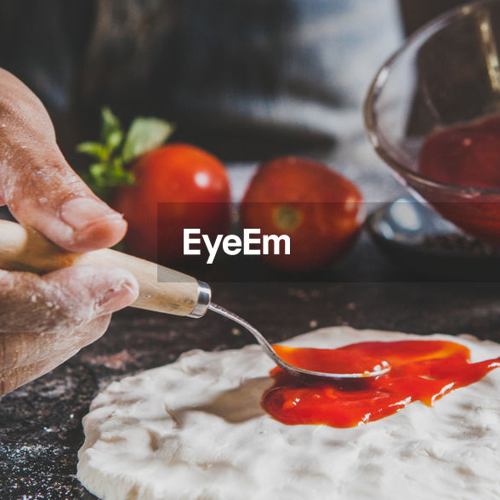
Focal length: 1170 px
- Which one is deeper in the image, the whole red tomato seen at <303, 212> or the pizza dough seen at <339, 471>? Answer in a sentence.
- Of the pizza dough seen at <339, 471> and the whole red tomato seen at <303, 212>, the one with the larger depth is the whole red tomato.
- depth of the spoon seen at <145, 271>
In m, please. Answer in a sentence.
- The distance from the camera to the spoon seen at <145, 271> is 0.461 metres.
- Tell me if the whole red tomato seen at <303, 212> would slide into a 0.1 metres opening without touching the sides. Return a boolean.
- True
